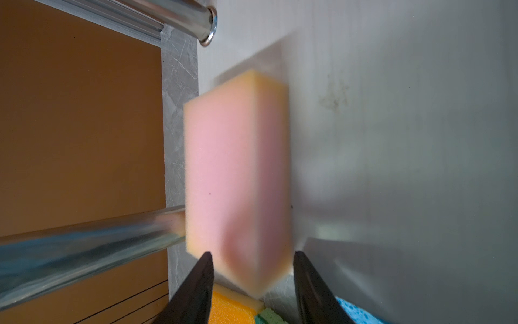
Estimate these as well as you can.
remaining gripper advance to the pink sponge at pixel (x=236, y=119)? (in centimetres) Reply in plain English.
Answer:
The pink sponge at pixel (x=236, y=119) lies ahead of the gripper tips, along the gripper axis, by 2.8 centimetres.
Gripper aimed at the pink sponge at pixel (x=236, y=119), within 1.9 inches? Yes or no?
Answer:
no
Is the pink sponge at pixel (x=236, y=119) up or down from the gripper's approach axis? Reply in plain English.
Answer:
In the gripper's own frame, the vertical direction toward the pink sponge at pixel (x=236, y=119) is up.
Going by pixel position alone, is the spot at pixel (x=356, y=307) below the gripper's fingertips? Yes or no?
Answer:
Yes.
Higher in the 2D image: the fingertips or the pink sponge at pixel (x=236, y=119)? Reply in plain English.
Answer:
In the 2D image, the pink sponge at pixel (x=236, y=119) appears higher than the fingertips.
